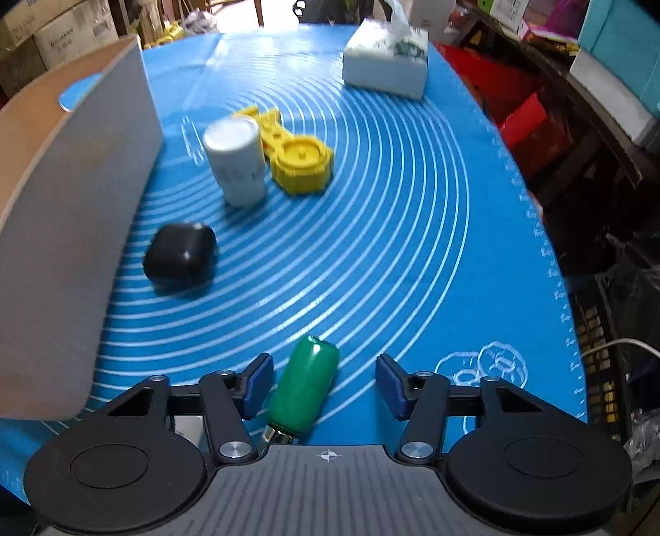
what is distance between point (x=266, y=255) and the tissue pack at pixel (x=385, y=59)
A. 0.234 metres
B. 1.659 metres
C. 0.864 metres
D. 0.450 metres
A
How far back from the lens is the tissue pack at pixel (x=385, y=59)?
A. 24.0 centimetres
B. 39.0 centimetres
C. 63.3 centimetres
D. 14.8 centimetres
A
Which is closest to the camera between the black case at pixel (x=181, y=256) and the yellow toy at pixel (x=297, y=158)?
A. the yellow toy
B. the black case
B
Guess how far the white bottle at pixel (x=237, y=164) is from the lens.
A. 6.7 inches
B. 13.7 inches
A
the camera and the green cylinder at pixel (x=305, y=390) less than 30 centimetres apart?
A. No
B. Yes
B
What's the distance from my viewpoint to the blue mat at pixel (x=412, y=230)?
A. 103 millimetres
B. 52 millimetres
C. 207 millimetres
C
